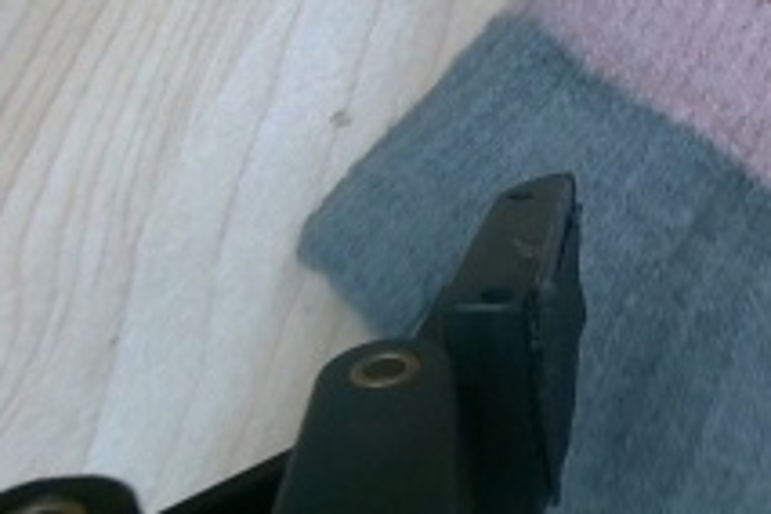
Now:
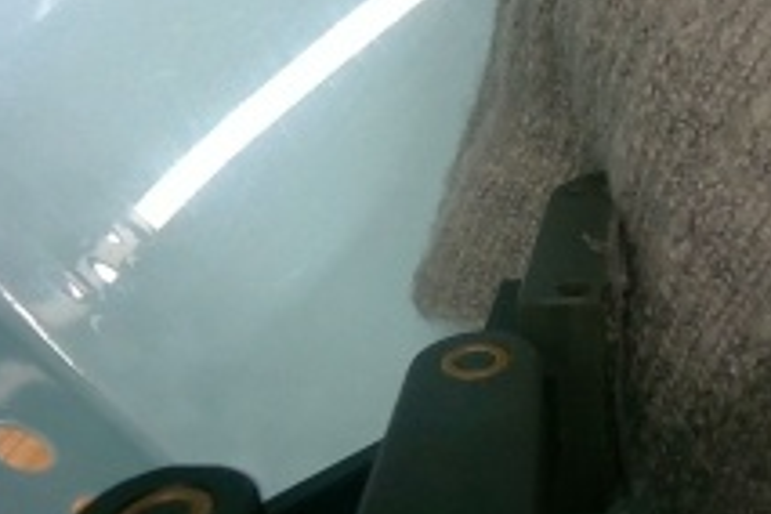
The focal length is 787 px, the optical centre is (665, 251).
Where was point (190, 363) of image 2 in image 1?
out of view
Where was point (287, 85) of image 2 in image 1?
out of view
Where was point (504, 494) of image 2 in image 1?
on the gripper
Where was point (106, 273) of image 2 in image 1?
out of view
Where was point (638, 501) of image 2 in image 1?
moved
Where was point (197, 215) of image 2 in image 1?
out of view
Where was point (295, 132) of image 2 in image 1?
out of view
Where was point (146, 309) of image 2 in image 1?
out of view
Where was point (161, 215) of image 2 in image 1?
out of view
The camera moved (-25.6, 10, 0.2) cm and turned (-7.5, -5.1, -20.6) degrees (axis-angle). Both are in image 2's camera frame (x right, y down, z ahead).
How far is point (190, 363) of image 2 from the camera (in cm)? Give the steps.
Match in image 1: out of view, so can't triangulate
Depth by eye: about 13.9 cm
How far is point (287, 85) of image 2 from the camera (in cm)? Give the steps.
Match in image 1: out of view, so can't triangulate
Depth by eye: about 13.8 cm
